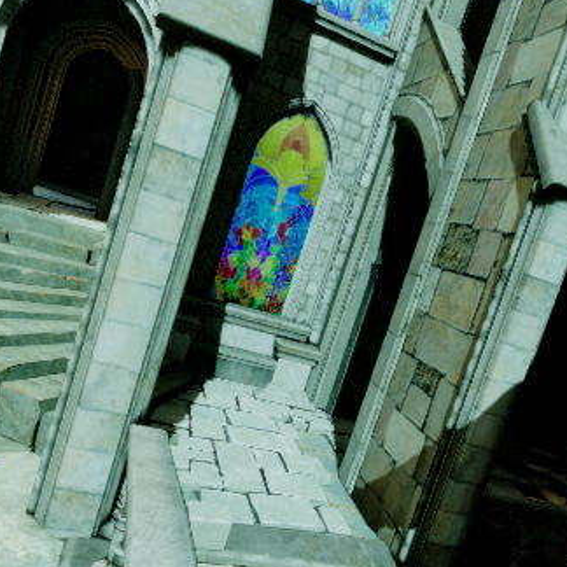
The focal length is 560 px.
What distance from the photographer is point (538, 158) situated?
622 cm

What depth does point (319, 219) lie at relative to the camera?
11.9 metres

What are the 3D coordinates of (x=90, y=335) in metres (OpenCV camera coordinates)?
(-1.82, 0.50, 5.49)

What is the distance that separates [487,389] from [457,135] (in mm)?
4046

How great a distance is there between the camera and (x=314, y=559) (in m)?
6.40

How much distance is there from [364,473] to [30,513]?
4.61 m

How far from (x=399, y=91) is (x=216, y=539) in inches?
369

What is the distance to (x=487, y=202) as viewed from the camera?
7.22 m

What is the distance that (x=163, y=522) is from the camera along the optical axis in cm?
338

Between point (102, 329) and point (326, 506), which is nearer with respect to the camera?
point (102, 329)

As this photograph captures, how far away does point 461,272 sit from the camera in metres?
7.34

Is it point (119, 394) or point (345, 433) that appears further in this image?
point (345, 433)

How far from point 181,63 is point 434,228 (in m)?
4.60

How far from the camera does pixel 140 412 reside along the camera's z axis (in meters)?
5.74

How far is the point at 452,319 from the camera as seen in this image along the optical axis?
7.22 m

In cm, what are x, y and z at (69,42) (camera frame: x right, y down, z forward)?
(-559, -634, 1556)

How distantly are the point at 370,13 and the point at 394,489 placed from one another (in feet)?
47.8

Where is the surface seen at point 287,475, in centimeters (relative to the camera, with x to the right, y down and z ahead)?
(9, 284, 820)

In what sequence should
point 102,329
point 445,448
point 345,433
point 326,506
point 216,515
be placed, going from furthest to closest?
point 345,433 > point 326,506 > point 445,448 > point 216,515 > point 102,329

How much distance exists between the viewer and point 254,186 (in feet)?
64.6

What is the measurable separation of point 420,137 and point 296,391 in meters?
5.63

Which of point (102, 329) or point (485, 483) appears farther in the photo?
point (485, 483)

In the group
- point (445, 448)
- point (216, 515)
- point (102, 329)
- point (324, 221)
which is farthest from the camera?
point (324, 221)
